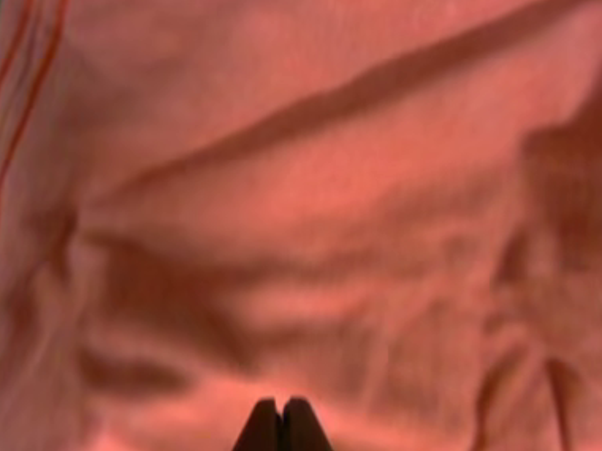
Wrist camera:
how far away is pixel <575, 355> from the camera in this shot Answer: Estimated at 129 mm.
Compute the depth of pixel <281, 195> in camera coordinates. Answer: I'd estimate 119 mm.
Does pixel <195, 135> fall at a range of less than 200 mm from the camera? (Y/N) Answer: Y
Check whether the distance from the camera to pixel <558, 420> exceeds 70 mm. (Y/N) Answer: Y
